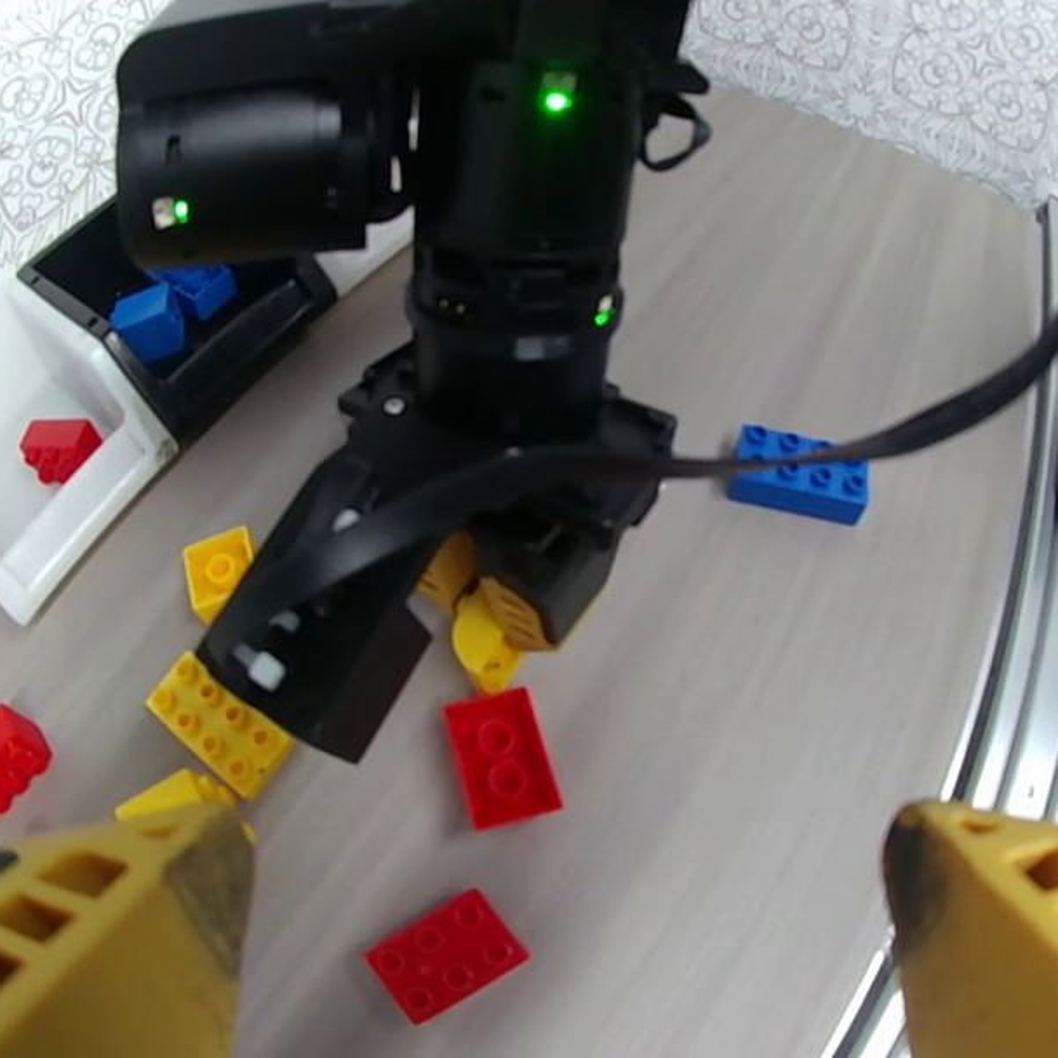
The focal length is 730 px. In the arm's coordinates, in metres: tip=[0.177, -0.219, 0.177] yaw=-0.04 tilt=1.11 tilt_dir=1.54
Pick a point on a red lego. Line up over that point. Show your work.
Red lego: at (458, 949)
Where the gripper would land: (563, 923)
Gap right in the picture ≈ -0.036 m
Gap up in the picture ≈ -0.011 m
Picture right, in the arm's axes = (cos(yaw), sin(yaw)) = (cos(-0.04), sin(-0.04)) = (0.999, -0.040)
Picture up, in the arm's axes = (-sin(yaw), cos(yaw)) = (0.040, 0.999)
Move = gap right × picture right + gap up × picture up = -0.036 × (0.999, -0.040) + (-0.011) × (0.040, 0.999) = (-0.036, -0.010) m
Goal = tip + move = (0.177, -0.219) + (-0.036, -0.010) = (0.141, -0.229) m
Distance to move = √((-0.036)² + (-0.010)²) = 0.037 m
Lined up already (within 0.02 m)? 0.037 ≥ 0.02, so no
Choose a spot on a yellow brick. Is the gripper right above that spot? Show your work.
Yellow brick: at (225, 733)
Where the gripper would land: (563, 923)
Gap right in the picture ≈ -0.135 m
Gap up in the picture ≈ 0.065 m
Picture right, in the arm's axes = (cos(yaw), sin(yaw)) = (cos(-0.04), sin(-0.04)) = (0.999, -0.040)
Picture up, in the arm's axes = (-sin(yaw), cos(yaw)) = (0.040, 0.999)
Move = gap right × picture right + gap up × picture up = -0.135 × (0.999, -0.040) + 0.065 × (0.040, 0.999) = (-0.132, 0.070) m
Goal = tip + move = (0.177, -0.219) + (-0.132, 0.070) = (0.045, -0.149) m
Distance to move = √((-0.132)² + 0.070²) = 0.149 m
Lined up (within 0.02 m)? 0.149 ≥ 0.02, so no
